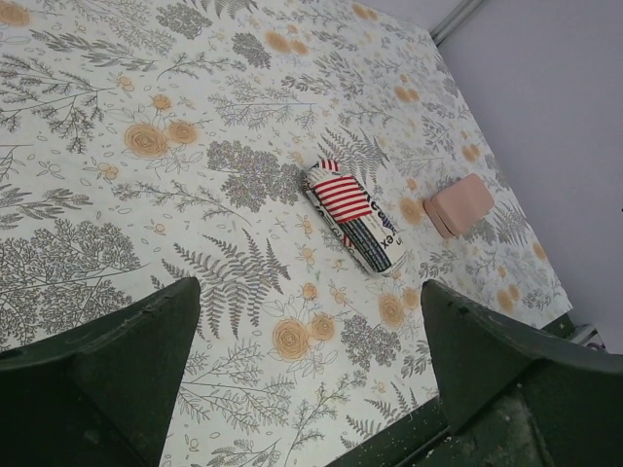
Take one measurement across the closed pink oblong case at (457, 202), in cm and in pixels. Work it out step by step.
Physical size ≈ 7.2 cm
Edges: (447, 187), (473, 226)
Apparent size = √((473 - 447)² + (226 - 187)²) = 47 px
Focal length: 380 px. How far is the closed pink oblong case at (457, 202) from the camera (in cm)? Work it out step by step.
Depth = focal length · physical size / apparent size = 380 · 7.2 / 47 = 58.2 cm
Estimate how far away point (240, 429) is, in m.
0.31
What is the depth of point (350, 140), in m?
0.55
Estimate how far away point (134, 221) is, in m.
0.33
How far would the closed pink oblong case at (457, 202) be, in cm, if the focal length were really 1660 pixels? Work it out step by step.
Depth = focal length · physical size / apparent size = 1660 · 7.2 / 47 = 254.3 cm
